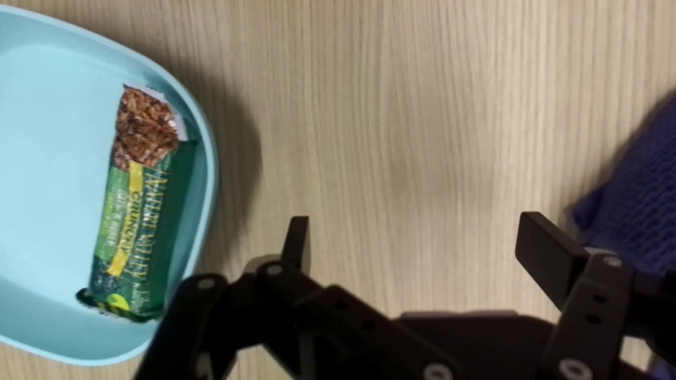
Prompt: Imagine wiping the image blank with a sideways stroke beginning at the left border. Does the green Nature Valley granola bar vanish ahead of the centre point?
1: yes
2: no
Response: 1

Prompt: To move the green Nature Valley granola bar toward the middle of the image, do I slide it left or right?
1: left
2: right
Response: 2

